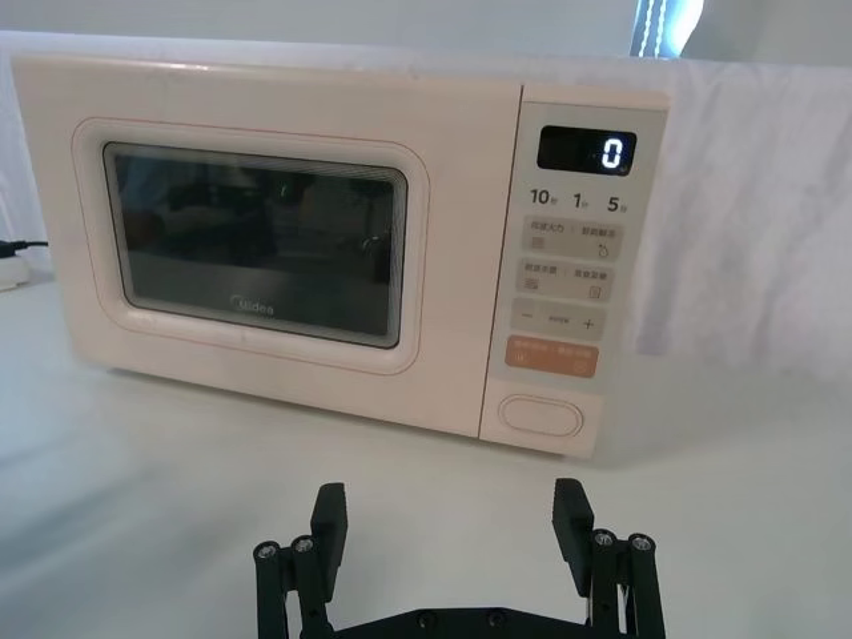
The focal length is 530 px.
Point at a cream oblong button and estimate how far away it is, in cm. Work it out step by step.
Pixel: (542, 416)
Endpoints: (499, 408), (582, 423)
Size in the image = √((582 - 499)² + (423 - 408)²) = 84 px
Physical size ≈ 5.7 cm
Distance = focal length · physical size / size in the image = 530 · 5.7 / 84 = 36.0 cm
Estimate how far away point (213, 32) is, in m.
0.773
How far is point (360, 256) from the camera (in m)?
0.360
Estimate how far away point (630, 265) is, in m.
0.315
